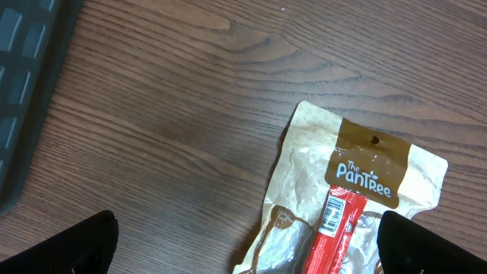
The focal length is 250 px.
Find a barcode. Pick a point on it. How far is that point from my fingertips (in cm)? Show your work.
Where the fingertips would meet: at (241, 225), depth ≈ 9.5 cm
Barcode: at (335, 204), depth ≈ 21.0 cm
Ahead = object depth − fingertip depth = 21.0 − 9.5 = 11.5 cm
Right of the fingertips ≈ 7.9 cm
Down from the fingertips ≈ 2.3 cm
Distance = √(ahead² + right² + down²) = √(11.5² + 7.9² + 2.3²) = 14.1 cm
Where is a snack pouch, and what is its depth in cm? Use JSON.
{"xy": [337, 153], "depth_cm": 21.9}
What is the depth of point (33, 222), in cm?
24.0
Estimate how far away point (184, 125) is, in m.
0.234
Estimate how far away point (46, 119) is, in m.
0.232
